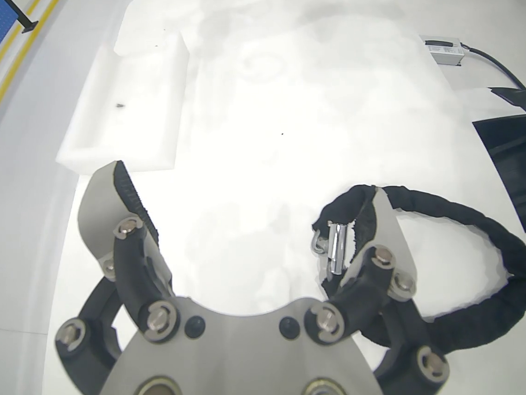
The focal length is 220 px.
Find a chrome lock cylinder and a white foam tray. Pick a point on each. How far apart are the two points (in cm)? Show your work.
Chrome lock cylinder: pixel (336, 247), depth: about 22.6 cm
White foam tray: pixel (123, 117), depth: about 36.4 cm
Offset in the image plane: about 34.1 cm
Depth offset = 36.4 - 22.6 = 13.8 cm
Total distance = sqrt(offset in the image plane^2 + depth offset^2) = sqrt(34.1^2 + 13.8^2) = 36.8 cm
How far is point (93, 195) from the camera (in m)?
0.093
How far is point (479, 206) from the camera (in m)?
0.249
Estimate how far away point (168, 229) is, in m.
0.292
